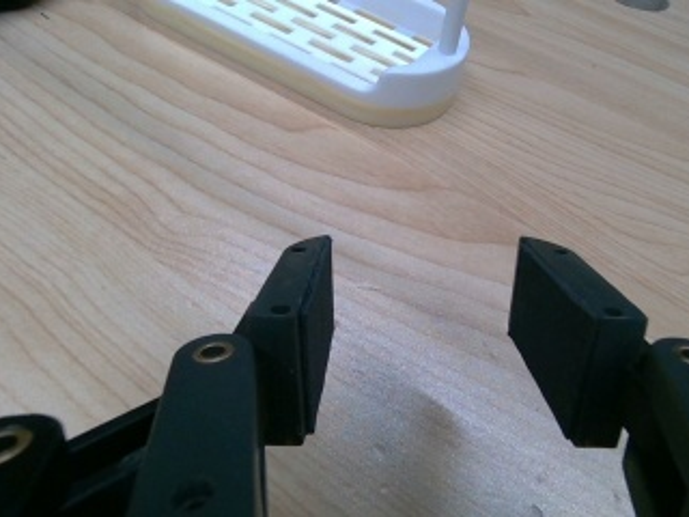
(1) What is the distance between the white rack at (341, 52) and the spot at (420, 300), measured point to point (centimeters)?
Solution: Approx. 11.6 cm.
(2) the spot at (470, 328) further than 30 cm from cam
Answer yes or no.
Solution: No.
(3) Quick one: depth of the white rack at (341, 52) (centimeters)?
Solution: Approx. 19.7 cm.
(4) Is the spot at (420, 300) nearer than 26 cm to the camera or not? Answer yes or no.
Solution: Yes.
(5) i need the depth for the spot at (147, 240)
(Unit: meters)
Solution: Approx. 0.150 m.
